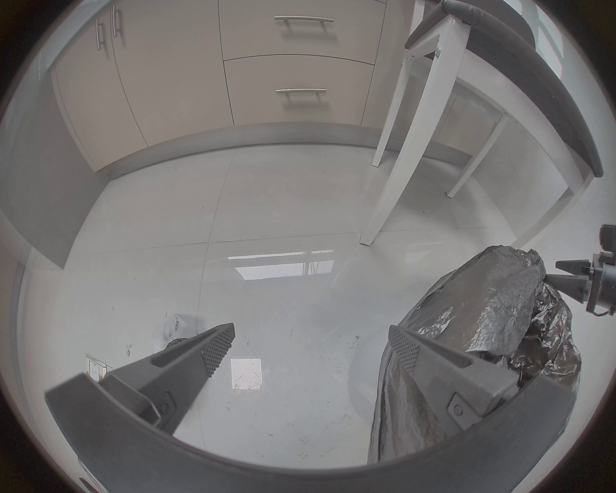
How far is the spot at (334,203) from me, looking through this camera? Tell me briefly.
The depth is 44.3 cm.
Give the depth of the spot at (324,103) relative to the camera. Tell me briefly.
That's 44.0 cm.
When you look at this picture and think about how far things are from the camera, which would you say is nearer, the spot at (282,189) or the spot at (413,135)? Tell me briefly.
It's the spot at (413,135).
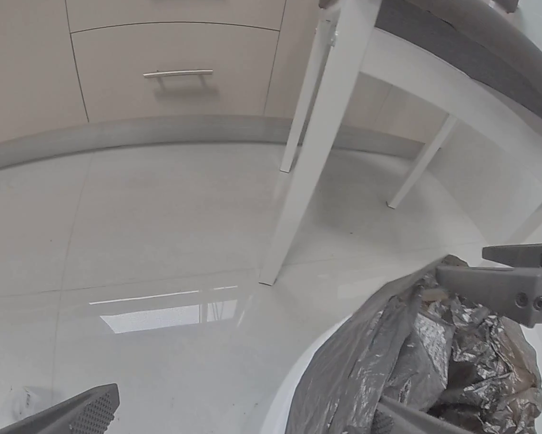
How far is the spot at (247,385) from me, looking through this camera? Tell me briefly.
The depth is 29.9 cm.
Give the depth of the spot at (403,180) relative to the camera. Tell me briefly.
That's 67.1 cm.
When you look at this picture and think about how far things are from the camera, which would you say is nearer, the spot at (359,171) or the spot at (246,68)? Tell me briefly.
It's the spot at (246,68).
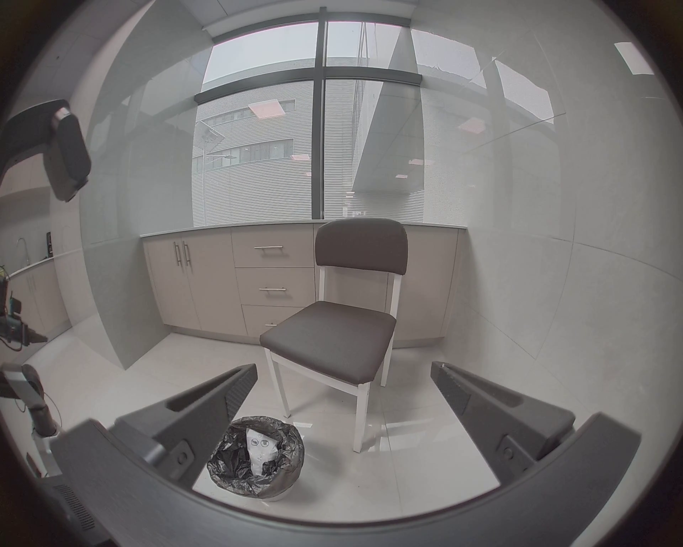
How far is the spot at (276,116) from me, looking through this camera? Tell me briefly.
The depth is 107.3 cm.
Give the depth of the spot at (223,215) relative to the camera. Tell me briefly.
That's 133.4 cm.
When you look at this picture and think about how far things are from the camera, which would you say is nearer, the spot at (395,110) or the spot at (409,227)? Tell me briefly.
It's the spot at (409,227).
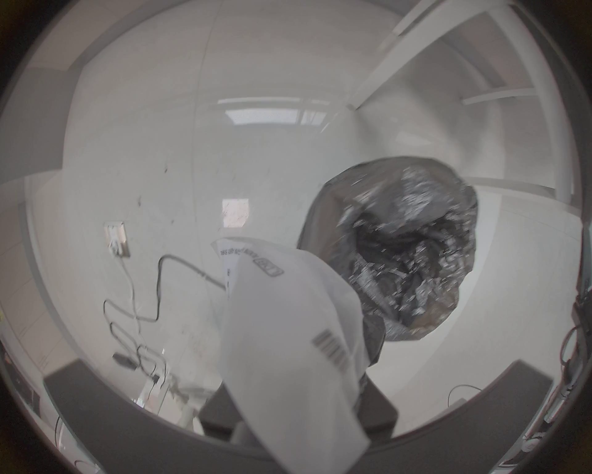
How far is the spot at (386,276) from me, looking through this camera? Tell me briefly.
The depth is 23.1 cm.
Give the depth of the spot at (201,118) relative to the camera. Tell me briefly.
That's 28.2 cm.
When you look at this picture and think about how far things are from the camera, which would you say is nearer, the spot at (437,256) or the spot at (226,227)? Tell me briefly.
It's the spot at (437,256).
